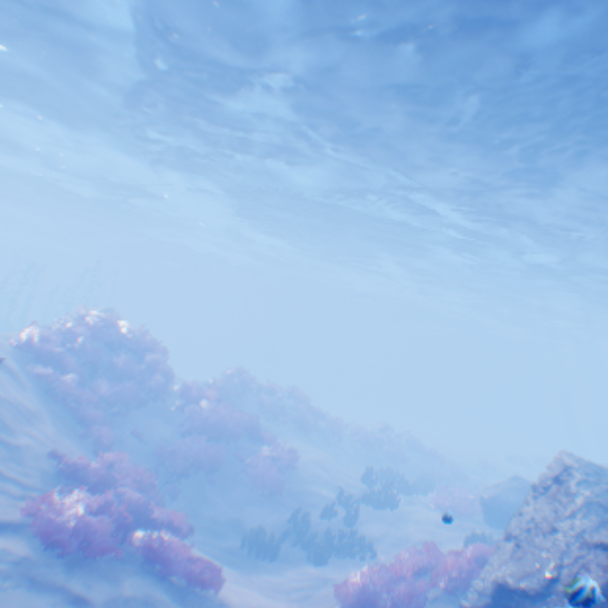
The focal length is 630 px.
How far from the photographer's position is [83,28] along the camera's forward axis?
1989cm

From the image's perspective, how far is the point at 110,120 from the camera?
94.6ft

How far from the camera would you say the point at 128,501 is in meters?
13.0

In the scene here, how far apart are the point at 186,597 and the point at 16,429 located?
214 inches

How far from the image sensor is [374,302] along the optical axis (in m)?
79.7

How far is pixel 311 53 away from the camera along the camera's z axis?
17547 mm

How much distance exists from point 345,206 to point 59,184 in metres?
23.8

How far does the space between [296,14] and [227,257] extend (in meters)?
52.0

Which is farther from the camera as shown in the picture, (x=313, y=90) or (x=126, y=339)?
(x=126, y=339)

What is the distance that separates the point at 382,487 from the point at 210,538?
760cm

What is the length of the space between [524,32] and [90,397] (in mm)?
15206

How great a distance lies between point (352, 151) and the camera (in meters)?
25.0

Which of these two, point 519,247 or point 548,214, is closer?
point 548,214

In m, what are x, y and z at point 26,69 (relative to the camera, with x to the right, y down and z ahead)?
(-10.30, -9.06, 24.92)

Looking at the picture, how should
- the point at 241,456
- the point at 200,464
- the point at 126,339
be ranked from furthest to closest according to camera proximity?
the point at 126,339, the point at 241,456, the point at 200,464

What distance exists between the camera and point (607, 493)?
10.1 m

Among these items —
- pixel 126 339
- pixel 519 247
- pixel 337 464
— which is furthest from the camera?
pixel 519 247

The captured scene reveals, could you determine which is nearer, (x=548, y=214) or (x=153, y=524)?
(x=153, y=524)

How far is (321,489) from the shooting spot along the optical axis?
73.5 ft

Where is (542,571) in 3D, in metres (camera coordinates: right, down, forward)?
(3.74, 4.10, 9.66)

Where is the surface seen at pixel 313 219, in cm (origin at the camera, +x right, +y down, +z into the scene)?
(85, -548, 3961)

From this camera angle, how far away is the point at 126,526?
1253 cm

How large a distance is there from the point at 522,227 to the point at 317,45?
17.2 m
